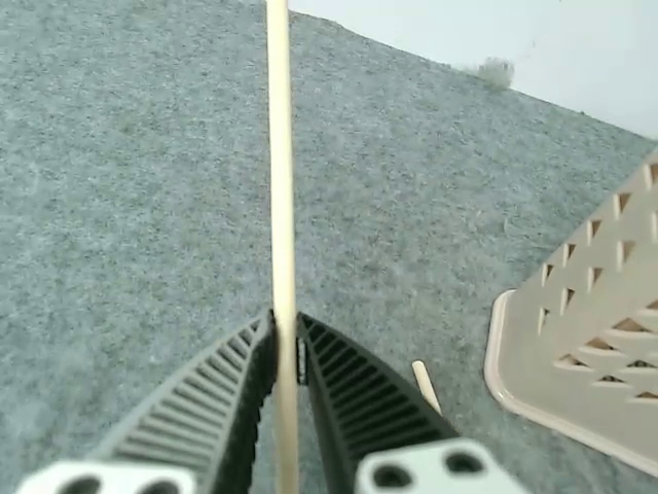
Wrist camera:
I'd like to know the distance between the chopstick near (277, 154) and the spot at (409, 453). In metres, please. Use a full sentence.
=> The actual distance between the chopstick near (277, 154) and the spot at (409, 453) is close to 0.084 metres.
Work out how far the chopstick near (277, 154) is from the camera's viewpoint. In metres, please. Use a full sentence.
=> The chopstick near (277, 154) has a depth from the camera of 0.128 metres.
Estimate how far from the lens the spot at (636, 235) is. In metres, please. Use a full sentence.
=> The distance between the camera and the spot at (636, 235) comes out to 0.159 metres.
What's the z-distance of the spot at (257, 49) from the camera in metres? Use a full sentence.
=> The spot at (257, 49) appears at a camera distance of 0.348 metres.
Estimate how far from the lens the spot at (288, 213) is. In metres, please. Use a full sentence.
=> Relative to the camera, the spot at (288, 213) sits at a depth of 0.128 metres.
